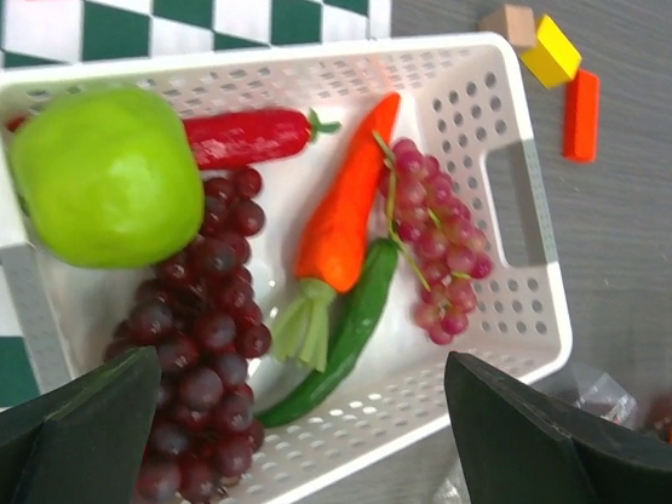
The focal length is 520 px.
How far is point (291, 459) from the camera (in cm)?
28.3
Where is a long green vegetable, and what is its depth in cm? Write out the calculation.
Position in the image: (345, 347)
Edge pixels: (281, 425), (398, 253)
Apparent size = √((398 - 281)² + (425 - 253)²) = 208 px
Physical size ≈ 13.3 cm
Depth = focal length · physical size / apparent size = 520 · 13.3 / 208 = 33.2 cm
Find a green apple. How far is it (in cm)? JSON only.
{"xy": [108, 176], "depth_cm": 19.2}
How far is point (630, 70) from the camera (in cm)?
50.2
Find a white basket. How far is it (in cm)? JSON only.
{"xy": [534, 230], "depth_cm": 32.9}
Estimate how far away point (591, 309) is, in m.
0.475
